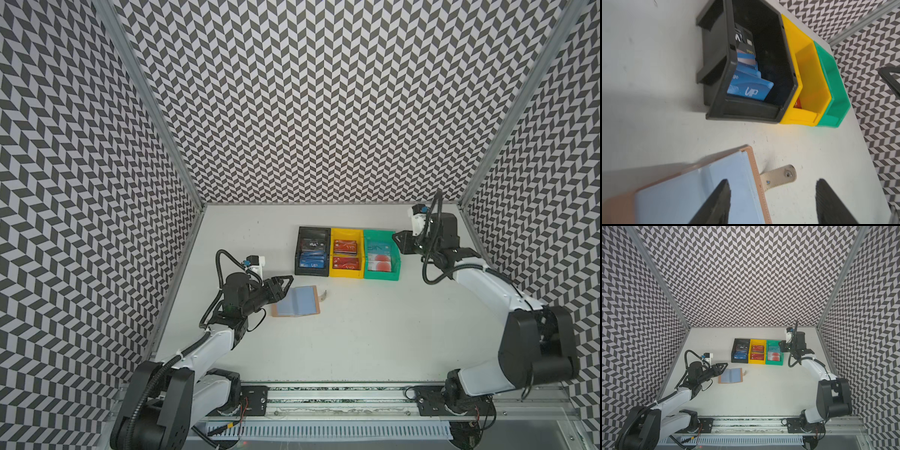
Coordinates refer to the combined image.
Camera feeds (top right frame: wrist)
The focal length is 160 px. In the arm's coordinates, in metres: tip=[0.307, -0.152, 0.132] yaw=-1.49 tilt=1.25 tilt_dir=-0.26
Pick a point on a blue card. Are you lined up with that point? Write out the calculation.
Blue card: pixel (749, 91)
Going straight down, the gripper lands at: (683, 198)
Gap right in the picture ≈ 0.044 m
Gap up in the picture ≈ 0.122 m
Picture right, in the arm's axes = (cos(yaw), sin(yaw)) = (cos(-1.49), sin(-1.49)) = (0.081, -0.997)
Picture up, in the arm's axes = (-sin(yaw), cos(yaw)) = (0.997, 0.081)
Move = gap right × picture right + gap up × picture up = 0.044 × (0.081, -0.997) + 0.122 × (0.997, 0.081) = (0.125, -0.034) m
New position = tip + move = (0.307, -0.152) + (0.125, -0.034) = (0.432, -0.186) m
Distance to move = √(0.125² + (-0.034)²) = 0.130 m
Lined up (within 0.02 m)? 0.130 ≥ 0.02, so no
